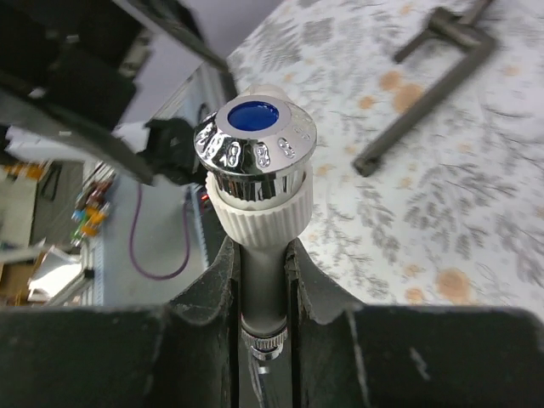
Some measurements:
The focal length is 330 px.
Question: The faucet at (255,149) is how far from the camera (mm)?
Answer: 93 mm from the camera.

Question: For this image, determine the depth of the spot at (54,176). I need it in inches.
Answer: Approximately 159.4 in.

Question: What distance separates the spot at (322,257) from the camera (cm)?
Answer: The depth is 42.1 cm.

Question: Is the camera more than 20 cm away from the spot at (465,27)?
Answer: yes

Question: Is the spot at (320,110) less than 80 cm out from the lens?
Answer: yes

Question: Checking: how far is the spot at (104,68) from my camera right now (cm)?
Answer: About 21.7 cm from the camera.

